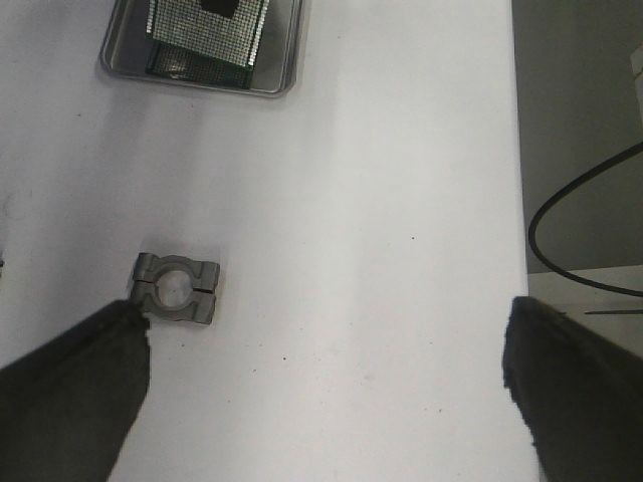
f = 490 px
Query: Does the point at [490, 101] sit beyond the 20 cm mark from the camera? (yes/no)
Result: Yes
